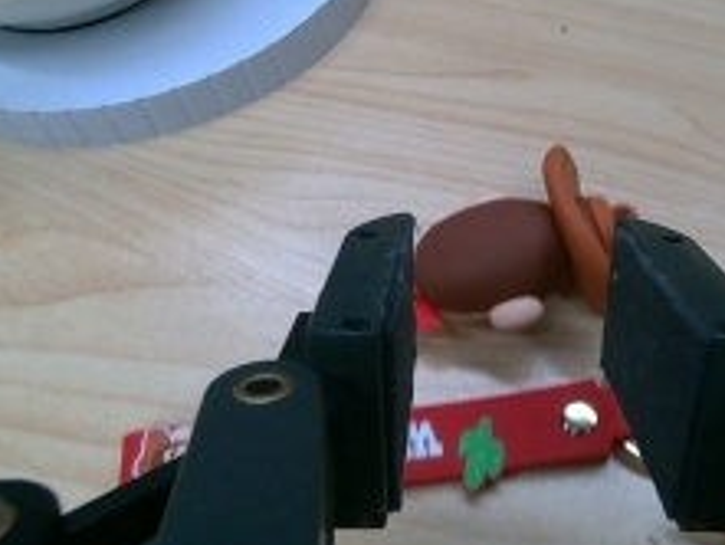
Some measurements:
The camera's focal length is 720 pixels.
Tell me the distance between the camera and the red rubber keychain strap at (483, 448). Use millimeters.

The camera's distance to the red rubber keychain strap at (483, 448) comes out to 150 mm.

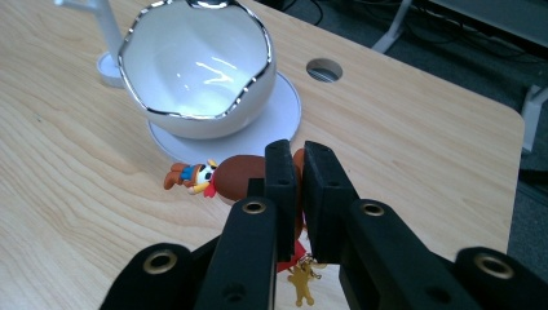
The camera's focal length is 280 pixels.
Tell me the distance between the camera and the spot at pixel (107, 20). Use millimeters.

The camera's distance to the spot at pixel (107, 20) comes out to 289 mm.

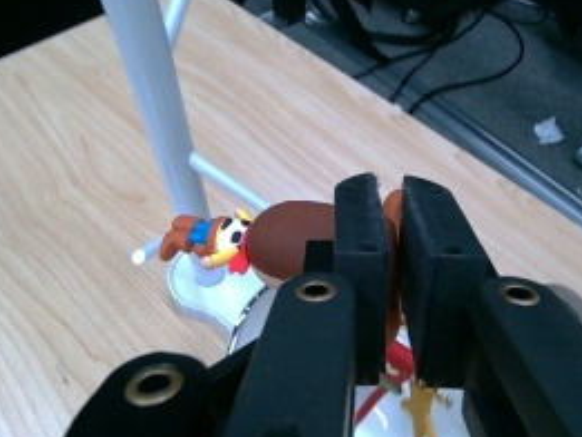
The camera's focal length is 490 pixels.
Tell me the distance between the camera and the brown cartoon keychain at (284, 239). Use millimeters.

The camera's distance to the brown cartoon keychain at (284, 239) comes out to 120 mm.

